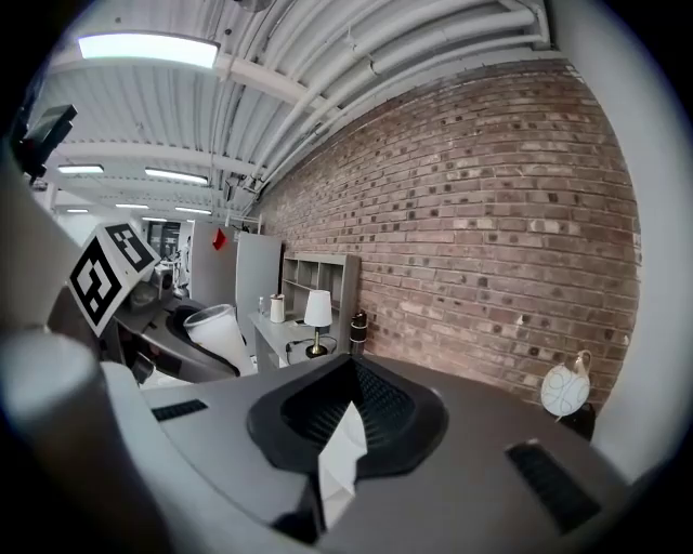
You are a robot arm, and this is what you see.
which farther the cup @ column 216, row 331 vs point column 389, row 267: point column 389, row 267
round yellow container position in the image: not visible
